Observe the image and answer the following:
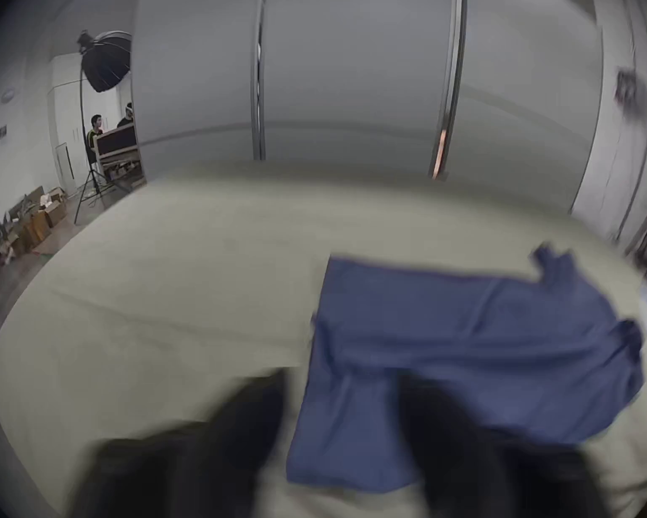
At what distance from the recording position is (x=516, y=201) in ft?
2.273

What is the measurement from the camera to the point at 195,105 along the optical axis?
1.108 m

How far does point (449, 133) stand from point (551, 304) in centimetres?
113.6

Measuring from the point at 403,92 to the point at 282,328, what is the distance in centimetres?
126.2

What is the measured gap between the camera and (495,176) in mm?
1127

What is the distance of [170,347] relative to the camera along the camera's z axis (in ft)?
0.766

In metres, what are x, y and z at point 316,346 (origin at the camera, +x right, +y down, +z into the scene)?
(-0.008, 0.091, 0.239)

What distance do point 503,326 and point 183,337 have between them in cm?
40.5

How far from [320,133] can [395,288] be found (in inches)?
44.62

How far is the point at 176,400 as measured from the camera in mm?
185

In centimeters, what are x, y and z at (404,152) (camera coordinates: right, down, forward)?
(43.2, -58.7, 117.6)

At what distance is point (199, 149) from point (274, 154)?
0.498 metres

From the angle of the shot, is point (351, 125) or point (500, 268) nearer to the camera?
point (500, 268)

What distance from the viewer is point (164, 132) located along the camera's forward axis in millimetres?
1209

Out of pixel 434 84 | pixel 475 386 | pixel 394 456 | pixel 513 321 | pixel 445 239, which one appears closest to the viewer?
pixel 394 456

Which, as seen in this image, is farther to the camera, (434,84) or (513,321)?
(434,84)

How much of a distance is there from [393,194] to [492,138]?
3.269ft

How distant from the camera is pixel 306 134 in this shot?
1.191 metres

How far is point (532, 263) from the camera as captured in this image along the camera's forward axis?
1.203 ft

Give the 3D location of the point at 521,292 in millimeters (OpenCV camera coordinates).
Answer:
(310, 51, 287)

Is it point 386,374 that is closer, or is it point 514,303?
point 386,374

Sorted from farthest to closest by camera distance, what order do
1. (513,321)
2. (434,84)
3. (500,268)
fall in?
(434,84) → (500,268) → (513,321)

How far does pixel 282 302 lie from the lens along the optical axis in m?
0.296
